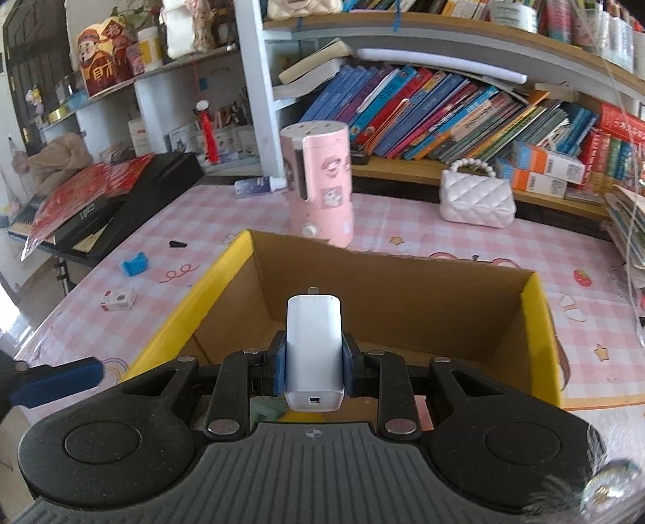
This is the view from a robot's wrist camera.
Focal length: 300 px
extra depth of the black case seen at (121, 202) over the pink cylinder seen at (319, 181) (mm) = 214
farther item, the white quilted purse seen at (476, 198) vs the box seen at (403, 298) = white quilted purse
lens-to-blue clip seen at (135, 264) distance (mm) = 403
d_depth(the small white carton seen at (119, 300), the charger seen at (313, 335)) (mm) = 233
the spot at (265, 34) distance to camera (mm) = 410
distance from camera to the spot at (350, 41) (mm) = 457
